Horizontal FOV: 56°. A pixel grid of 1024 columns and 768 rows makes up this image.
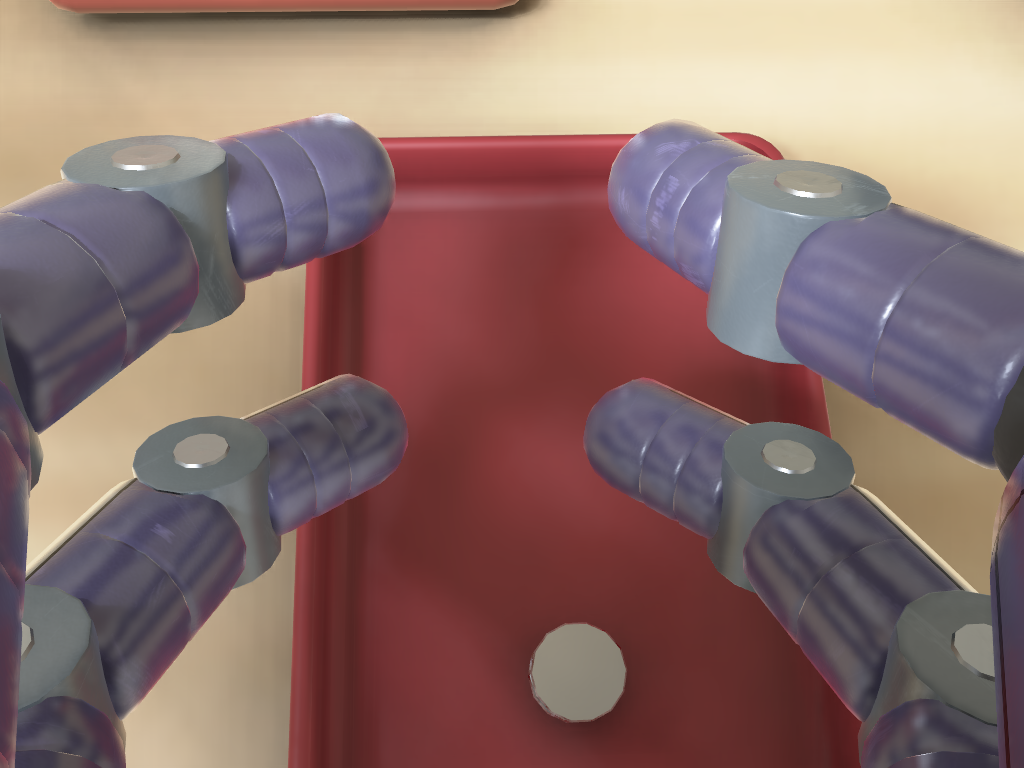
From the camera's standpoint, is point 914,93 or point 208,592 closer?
point 208,592

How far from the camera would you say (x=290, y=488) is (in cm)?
14.4

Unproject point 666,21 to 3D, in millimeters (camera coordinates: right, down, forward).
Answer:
(46, -108, 285)

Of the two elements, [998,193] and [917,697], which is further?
[998,193]

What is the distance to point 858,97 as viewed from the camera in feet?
0.913

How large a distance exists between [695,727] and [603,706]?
0.082ft

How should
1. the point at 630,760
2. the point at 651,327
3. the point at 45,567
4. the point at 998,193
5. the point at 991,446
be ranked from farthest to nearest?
the point at 998,193 → the point at 651,327 → the point at 630,760 → the point at 45,567 → the point at 991,446

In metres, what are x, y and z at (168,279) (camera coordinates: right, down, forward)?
(-0.039, -0.012, 0.108)

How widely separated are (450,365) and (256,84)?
0.341ft

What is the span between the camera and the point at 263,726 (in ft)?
0.704

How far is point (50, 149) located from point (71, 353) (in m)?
0.198

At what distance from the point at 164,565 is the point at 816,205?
9.2 cm

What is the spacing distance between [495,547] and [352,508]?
0.035 metres

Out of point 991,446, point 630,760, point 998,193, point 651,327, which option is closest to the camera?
point 991,446

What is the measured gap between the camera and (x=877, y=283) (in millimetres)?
100

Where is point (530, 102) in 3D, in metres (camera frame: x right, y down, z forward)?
(0.005, -0.081, 0.274)

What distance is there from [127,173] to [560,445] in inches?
5.56

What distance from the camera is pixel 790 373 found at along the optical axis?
23.2cm

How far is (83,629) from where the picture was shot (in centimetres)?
11.0

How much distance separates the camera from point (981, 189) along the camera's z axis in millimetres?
269

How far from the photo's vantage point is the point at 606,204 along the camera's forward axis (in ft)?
0.848

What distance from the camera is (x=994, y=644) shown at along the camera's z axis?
6.9cm
